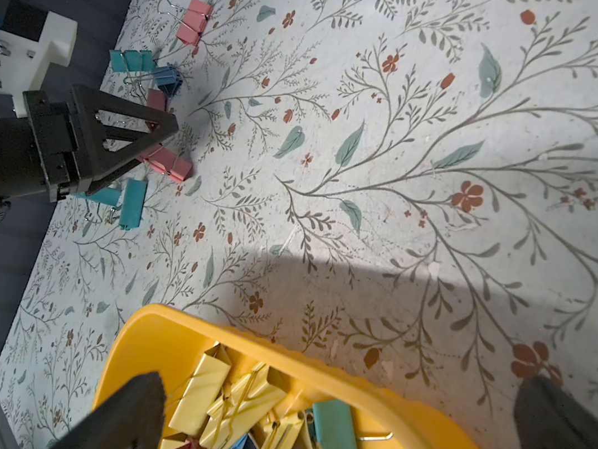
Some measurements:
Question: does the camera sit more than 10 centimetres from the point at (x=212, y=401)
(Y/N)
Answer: Y

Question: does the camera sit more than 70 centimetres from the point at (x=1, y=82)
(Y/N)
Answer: N

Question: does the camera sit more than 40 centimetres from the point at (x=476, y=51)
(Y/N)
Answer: N

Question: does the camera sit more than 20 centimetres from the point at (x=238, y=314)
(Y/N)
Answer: Y

